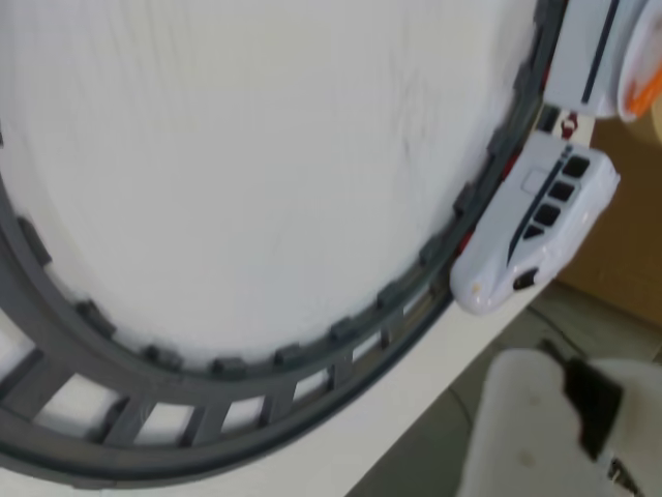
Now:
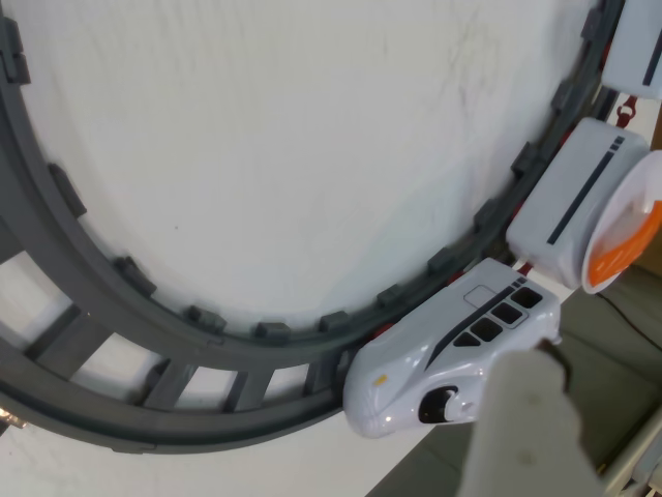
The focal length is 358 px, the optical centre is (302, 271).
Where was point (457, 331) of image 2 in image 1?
moved
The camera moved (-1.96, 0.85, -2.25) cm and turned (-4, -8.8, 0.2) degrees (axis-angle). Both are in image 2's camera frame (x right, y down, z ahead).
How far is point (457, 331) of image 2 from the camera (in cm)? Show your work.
Same point in image 1: it moved, so can't triangulate
Estimated depth ≈ 14.3 cm
